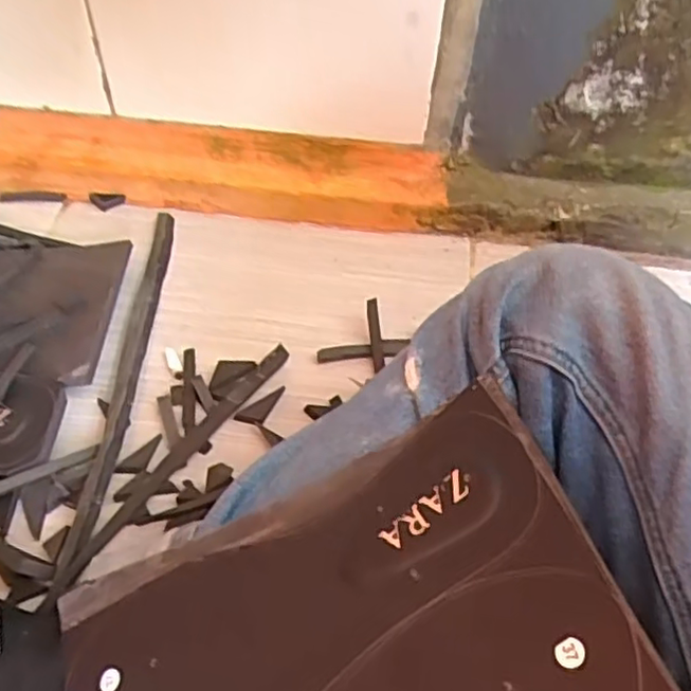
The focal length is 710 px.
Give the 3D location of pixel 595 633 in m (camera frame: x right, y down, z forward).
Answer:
(0.089, 0.102, 0.247)

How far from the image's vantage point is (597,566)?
0.259m

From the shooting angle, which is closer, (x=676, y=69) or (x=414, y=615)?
(x=414, y=615)

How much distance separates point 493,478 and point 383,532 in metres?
0.055

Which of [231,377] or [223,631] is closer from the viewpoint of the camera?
[223,631]

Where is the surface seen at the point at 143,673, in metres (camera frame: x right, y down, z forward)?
(-0.096, 0.155, 0.333)

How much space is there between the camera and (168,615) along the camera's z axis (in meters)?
0.344

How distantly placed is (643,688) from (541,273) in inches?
8.90

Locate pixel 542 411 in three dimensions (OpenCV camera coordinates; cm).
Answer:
(10.7, 3.6, 37.9)

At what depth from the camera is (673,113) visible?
640 millimetres

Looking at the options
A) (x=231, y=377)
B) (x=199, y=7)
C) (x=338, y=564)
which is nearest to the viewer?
(x=338, y=564)

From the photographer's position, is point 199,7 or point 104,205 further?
point 199,7

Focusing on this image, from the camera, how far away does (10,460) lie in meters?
0.491

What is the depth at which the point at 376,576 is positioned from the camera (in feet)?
0.998

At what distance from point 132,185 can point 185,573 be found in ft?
1.489

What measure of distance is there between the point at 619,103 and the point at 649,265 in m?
0.159

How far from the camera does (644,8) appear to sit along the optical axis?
0.583m

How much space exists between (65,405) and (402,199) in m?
0.363

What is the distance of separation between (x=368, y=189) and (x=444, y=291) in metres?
0.131

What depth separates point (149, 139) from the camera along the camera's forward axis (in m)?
0.700

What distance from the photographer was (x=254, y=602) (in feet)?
1.072

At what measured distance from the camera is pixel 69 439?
1.718 feet

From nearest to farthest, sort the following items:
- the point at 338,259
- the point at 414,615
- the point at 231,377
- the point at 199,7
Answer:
the point at 414,615
the point at 231,377
the point at 338,259
the point at 199,7
